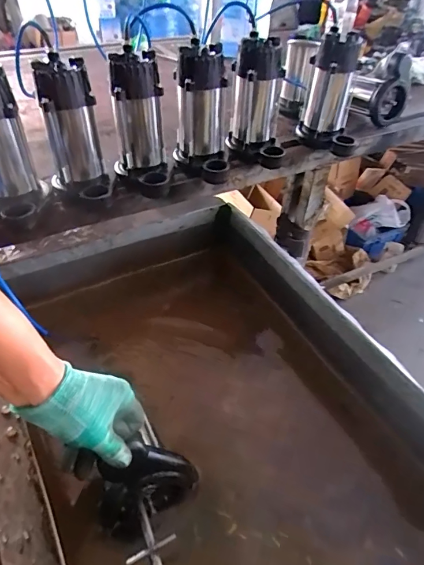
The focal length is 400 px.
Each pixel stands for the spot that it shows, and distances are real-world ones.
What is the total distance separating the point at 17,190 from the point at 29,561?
58.5 cm

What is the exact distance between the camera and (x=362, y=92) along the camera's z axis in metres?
1.039

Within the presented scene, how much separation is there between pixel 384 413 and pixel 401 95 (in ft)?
2.588

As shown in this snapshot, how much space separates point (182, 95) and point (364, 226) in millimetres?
1237

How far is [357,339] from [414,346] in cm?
117.6

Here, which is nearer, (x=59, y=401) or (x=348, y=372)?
(x=59, y=401)

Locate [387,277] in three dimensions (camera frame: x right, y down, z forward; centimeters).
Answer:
(74.1, -2.1, 170.5)

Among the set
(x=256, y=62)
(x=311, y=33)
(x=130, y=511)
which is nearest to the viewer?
(x=130, y=511)

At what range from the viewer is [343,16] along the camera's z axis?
5.106ft

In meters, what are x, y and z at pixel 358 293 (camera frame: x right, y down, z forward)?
(0.606, 0.047, 1.676)

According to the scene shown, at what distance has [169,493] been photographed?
52.3 cm

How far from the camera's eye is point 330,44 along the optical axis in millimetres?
848

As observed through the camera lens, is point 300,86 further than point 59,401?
Yes

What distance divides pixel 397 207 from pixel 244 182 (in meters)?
1.103

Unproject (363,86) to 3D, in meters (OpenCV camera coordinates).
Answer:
(0.387, -0.500, 1.034)

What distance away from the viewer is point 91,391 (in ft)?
1.321

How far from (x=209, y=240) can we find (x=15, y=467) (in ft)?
1.688

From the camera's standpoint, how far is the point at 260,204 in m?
1.573

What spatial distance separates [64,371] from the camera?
1.286ft

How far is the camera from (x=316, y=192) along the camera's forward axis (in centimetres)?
106.6

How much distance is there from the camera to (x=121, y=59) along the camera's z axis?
2.311 feet

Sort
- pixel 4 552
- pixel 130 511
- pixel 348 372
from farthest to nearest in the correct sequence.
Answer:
1. pixel 348 372
2. pixel 130 511
3. pixel 4 552
